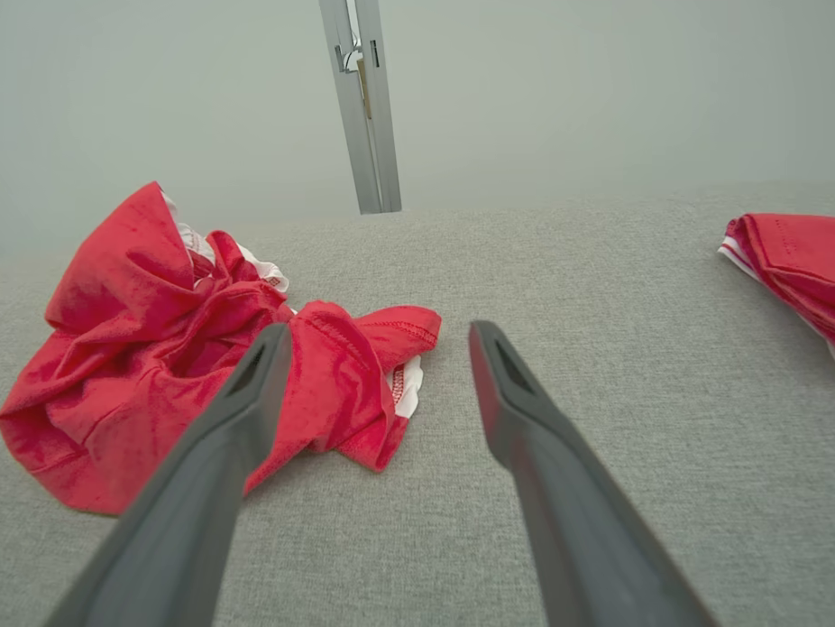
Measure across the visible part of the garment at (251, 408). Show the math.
True span ≈ 18.5 cm
Edge pixels: (45, 313), (381, 468)
Span in the image = √((381 - 45)² + (468 - 313)²) = 370 px
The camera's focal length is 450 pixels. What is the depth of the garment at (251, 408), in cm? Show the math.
Depth = focal length × true span / span in the image = 450 × 18.5 / 370 = 22.5 cm
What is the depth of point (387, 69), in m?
0.656
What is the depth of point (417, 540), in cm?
18.1
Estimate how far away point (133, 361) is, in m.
0.215
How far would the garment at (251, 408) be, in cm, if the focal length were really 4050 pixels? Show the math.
Depth = focal length × true span / span in the image = 4050 × 18.5 / 370 = 202.5 cm
